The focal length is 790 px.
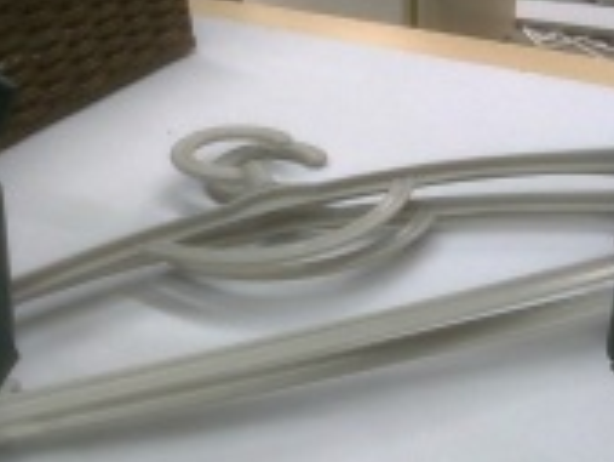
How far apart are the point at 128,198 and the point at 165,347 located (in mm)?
110

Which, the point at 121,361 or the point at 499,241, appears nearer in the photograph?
the point at 121,361

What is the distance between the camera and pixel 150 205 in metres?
0.374

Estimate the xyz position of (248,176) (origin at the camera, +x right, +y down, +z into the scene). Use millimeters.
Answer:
(-28, -26, 369)

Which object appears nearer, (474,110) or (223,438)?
(223,438)

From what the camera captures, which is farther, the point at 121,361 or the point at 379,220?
the point at 379,220

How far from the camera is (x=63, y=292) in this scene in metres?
0.322

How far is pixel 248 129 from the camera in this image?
396 millimetres

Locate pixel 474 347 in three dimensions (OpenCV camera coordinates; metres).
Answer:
(0.058, 0.040, 0.287)

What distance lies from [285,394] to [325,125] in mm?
193

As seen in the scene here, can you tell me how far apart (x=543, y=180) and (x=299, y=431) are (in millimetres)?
182

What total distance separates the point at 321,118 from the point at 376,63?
0.259 ft

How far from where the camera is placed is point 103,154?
41.8 cm

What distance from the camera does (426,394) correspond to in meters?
0.270

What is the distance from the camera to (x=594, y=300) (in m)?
0.287

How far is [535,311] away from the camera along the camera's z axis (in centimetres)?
28.3

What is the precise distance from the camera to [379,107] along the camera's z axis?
0.443 m

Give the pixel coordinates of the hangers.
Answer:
[379, 227]
